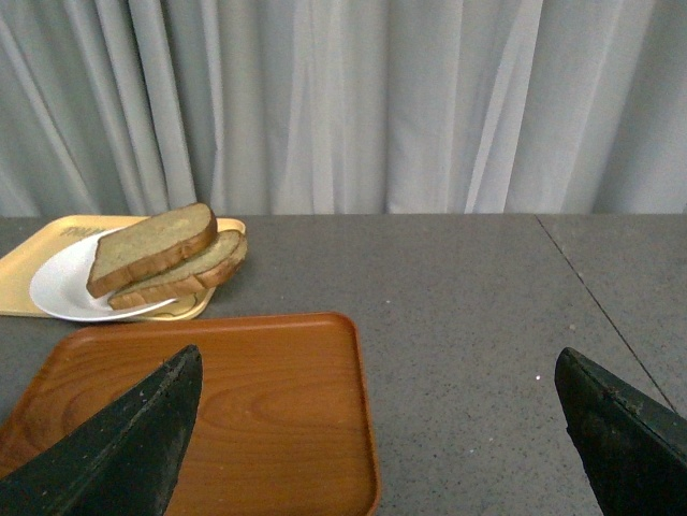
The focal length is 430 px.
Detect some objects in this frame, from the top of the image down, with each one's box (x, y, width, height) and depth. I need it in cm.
gray curtain: [0, 0, 687, 216]; 58.4 cm
bread slice: [87, 203, 130, 95]; 47.4 cm
brown wooden tray: [0, 215, 246, 105]; 56.4 cm
white plate: [29, 229, 146, 92]; 50.4 cm
bread slice: [108, 230, 140, 80]; 45.6 cm
brown wooden tray: [0, 313, 380, 203]; 35.8 cm

